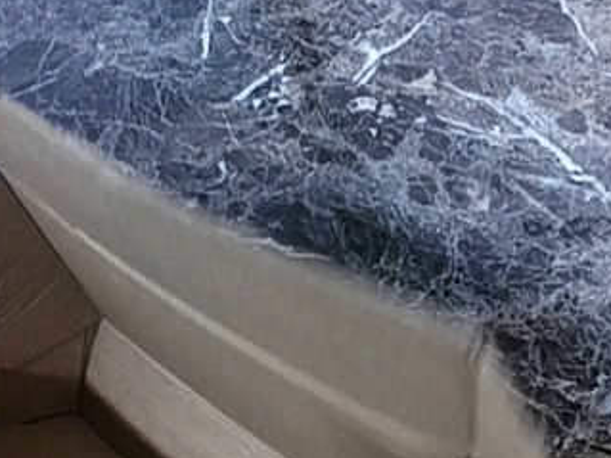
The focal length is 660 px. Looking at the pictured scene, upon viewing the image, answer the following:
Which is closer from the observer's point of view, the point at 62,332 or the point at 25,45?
the point at 62,332

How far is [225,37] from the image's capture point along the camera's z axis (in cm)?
42.0

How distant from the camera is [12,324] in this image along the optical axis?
22.2 centimetres

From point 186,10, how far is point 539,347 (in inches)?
13.60

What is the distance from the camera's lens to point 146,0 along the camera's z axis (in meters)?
0.481

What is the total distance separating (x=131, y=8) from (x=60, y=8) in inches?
3.39

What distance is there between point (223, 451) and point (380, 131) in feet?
0.606

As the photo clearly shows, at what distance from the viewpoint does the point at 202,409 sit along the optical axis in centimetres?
22.0

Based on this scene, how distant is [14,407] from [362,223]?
0.561ft

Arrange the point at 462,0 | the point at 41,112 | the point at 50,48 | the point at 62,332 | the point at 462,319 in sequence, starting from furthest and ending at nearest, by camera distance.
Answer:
the point at 50,48, the point at 41,112, the point at 462,0, the point at 462,319, the point at 62,332

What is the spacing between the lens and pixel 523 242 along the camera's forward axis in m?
0.271

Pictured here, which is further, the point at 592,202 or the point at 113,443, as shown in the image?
the point at 592,202

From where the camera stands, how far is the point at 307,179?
1.067 ft

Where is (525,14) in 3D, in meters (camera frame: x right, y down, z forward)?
(0.131, -0.126, 0.360)

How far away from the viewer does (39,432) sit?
9.37 inches

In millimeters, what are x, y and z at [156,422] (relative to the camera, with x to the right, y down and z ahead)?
(-54, 71, 230)

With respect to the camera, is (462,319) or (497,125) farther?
(497,125)

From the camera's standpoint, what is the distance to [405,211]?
0.977ft

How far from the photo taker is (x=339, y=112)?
1.145 ft

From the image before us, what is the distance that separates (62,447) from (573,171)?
0.819 ft

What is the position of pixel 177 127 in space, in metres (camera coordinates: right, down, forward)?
(-0.075, -0.059, 0.376)

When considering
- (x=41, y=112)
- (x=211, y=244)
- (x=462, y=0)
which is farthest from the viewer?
(x=41, y=112)

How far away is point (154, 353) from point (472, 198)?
0.157 metres
